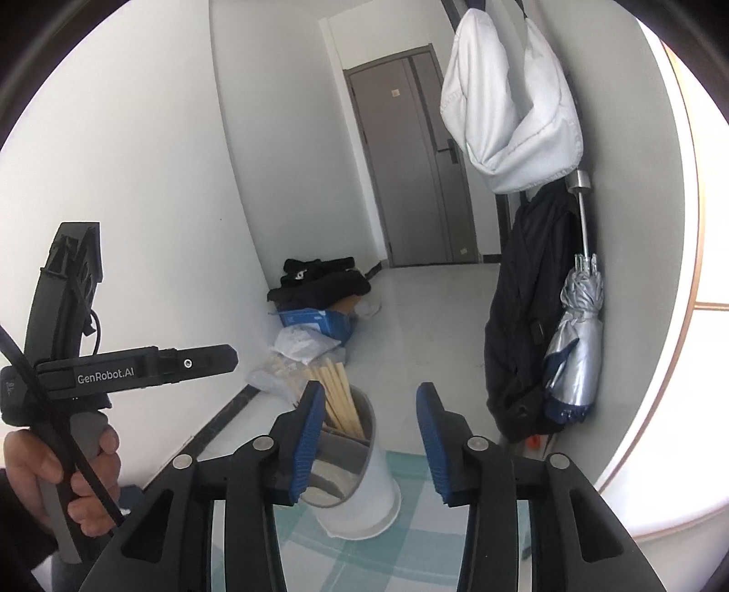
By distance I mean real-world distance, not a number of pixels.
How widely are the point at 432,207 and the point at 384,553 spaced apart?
238.4 cm

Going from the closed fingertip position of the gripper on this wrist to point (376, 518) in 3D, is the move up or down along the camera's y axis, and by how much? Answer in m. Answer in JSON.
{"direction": "down", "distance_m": 0.188}

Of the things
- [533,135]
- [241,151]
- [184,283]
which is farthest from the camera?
[241,151]

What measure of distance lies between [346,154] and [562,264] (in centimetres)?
223.8

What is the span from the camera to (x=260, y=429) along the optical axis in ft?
3.428

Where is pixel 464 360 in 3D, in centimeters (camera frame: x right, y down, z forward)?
(41.0, 19.4, 118.7)

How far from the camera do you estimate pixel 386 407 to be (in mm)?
1045

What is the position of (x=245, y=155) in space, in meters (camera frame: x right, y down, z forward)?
(-0.666, -0.847, 1.188)

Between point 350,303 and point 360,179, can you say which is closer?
point 350,303

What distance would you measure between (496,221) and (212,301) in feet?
6.889

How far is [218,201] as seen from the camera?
106.5 centimetres

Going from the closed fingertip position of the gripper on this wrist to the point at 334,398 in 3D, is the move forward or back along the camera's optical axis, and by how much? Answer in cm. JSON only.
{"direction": "forward", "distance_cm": 15.6}

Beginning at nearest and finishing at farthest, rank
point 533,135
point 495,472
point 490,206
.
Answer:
point 495,472 < point 533,135 < point 490,206

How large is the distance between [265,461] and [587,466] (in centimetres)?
41.1

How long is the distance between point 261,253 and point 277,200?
0.347 metres

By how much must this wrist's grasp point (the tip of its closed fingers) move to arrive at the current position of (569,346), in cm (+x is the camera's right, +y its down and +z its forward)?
(23.8, 0.0, 15.0)

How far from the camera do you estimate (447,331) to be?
1441 mm

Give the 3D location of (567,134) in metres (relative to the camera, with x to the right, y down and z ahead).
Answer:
(0.214, -0.200, 0.203)

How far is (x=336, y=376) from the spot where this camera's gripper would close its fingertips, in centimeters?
15.9

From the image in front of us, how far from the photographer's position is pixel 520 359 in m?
0.376

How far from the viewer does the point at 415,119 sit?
188.0cm

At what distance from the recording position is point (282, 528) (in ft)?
0.942

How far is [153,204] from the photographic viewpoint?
78.2 centimetres

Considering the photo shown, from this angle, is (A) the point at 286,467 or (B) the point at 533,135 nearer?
(A) the point at 286,467

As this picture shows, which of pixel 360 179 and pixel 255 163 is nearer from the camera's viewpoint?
pixel 255 163

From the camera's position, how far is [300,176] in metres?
1.601

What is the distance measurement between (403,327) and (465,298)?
0.486 meters
